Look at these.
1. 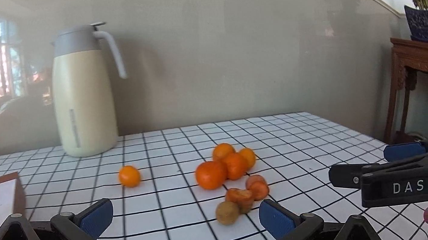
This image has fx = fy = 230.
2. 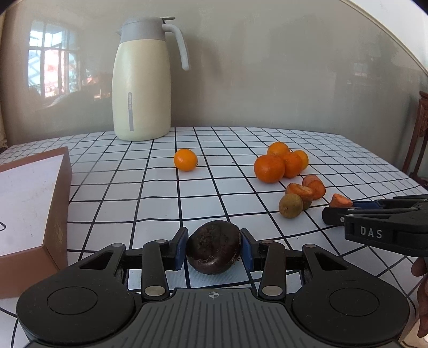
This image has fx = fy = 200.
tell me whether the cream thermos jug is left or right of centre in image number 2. left
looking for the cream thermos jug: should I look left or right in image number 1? left
